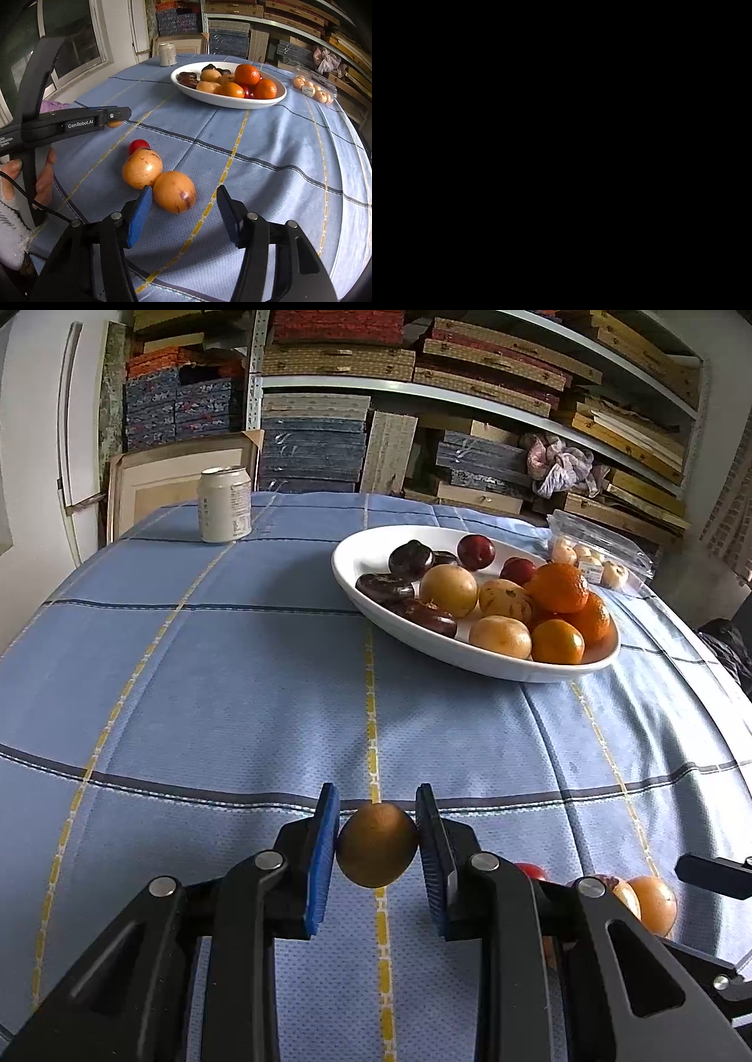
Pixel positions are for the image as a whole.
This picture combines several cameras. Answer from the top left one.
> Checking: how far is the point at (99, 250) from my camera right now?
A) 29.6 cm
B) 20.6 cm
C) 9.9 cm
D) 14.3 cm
C) 9.9 cm
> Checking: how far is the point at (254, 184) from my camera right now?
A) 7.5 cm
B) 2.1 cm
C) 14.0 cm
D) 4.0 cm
C) 14.0 cm
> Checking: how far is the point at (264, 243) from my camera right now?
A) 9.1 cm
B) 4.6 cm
B) 4.6 cm
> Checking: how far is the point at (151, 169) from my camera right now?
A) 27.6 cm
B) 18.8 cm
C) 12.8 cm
C) 12.8 cm
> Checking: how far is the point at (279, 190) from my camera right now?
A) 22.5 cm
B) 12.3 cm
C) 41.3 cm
B) 12.3 cm
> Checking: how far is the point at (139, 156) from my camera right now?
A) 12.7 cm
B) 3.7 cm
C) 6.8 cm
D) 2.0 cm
A) 12.7 cm
